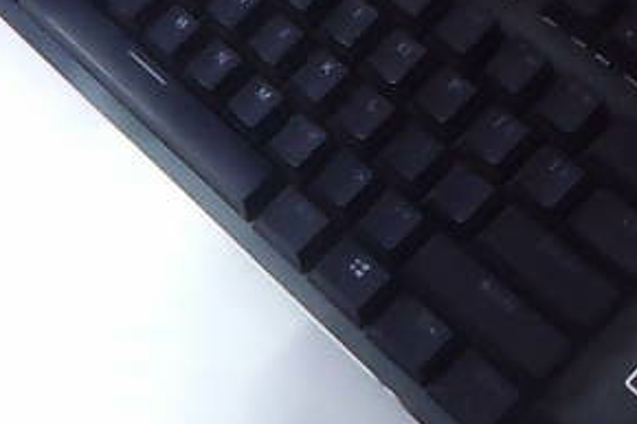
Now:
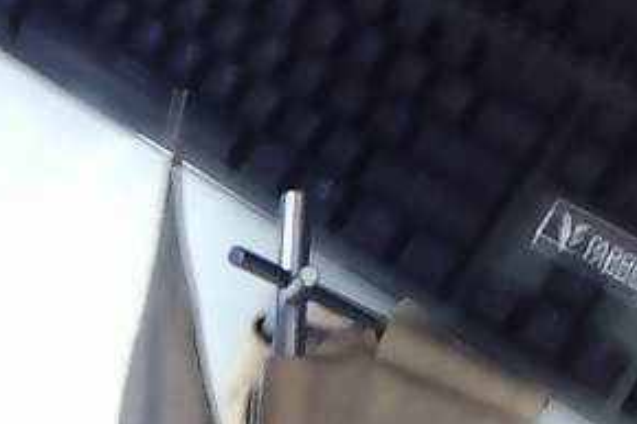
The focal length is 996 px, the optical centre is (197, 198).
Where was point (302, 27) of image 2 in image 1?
[367, 50]
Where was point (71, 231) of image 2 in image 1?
[46, 250]
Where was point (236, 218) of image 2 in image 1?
[247, 271]
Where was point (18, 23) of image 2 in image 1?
out of view
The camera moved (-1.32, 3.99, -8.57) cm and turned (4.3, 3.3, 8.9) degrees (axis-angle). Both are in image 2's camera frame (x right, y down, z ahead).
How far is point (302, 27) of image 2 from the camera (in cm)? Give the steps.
In image 1: (367, 50)
Lens distortion: small
With the camera's turn undone = (367, 50) rotated by (-4.3, -3.3, -8.9) degrees = (289, 107)
Shift in y = 107 - 27 = 80 px
Pixels from centre = 107 - 198 = -91 px
Depth = (focal length · move down - pixels from centre · move ahead) / shift = (996 · 3.99 - (-91) · (-8.57)) / 80 = (3974.04 - 779.87) / 80 = 3194.17 / 80 = 39.9 cm
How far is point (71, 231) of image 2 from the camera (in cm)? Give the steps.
In image 1: (46, 250)
Lens distortion: small
With the camera's turn undone = (46, 250) rotated by (-4.3, -3.3, -8.9) degrees = (1, 354)
Shift in y = 354 - 231 = 123 px
Pixels from centre = 354 - 198 = 156 px
Depth = (focal length · move down - pixels from centre · move ahead) / shift = (996 · 3.99 - 156 · (-8.57)) / 123 = (3974.04 - (-1336.92)) / 123 = 5310.96 / 123 = 43.2 cm
